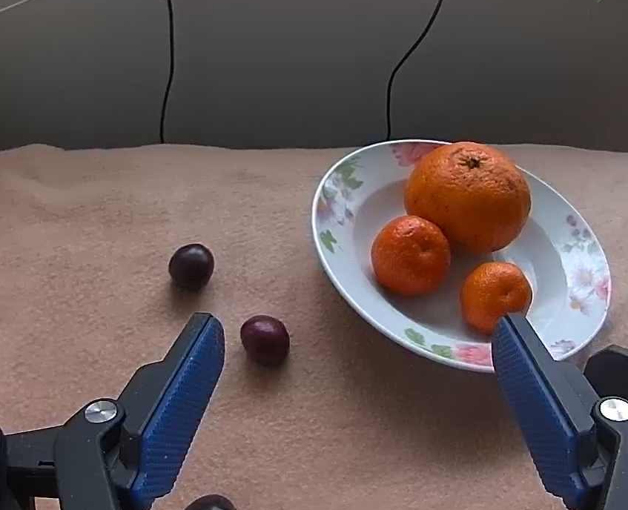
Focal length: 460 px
How much distance separates the camera from pixel (x=4, y=153)? I need it in inches. 11.1 inches.
Tell me how far into the scene pixel (x=263, y=211) sits, measured from the camera. I need it in inches. 10.9 inches.
Check whether pixel (x=114, y=451) lies at a greater depth than pixel (x=127, y=313). Nope.
how far is it pixel (x=4, y=153) to pixel (x=114, y=451)
I need it in inches. 12.1 inches.
depth from camera for pixel (x=393, y=309)
I need it in inches. 8.6 inches.
If you stretched a string from pixel (x=393, y=309) straight to pixel (x=127, y=313), how long would it be? I need it in inches. 5.2 inches.
What's the z-distance of pixel (x=516, y=348) from the camera? I need it in inches. 3.8 inches.
How far away from the viewer does pixel (x=209, y=141) sit? I need it in inches. 18.0 inches.
